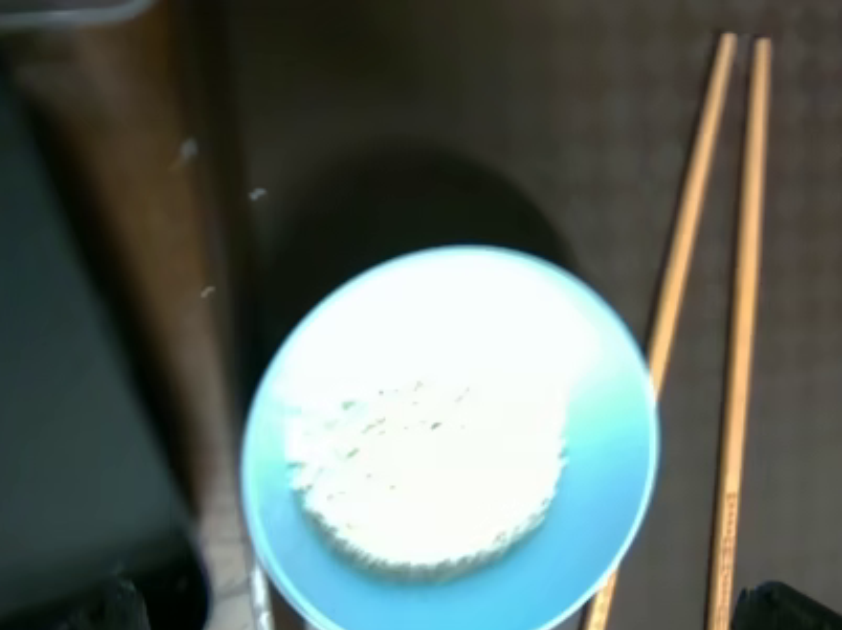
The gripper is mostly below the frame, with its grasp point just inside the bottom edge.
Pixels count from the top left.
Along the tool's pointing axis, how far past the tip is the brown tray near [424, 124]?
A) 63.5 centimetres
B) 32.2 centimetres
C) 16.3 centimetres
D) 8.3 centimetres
C) 16.3 centimetres
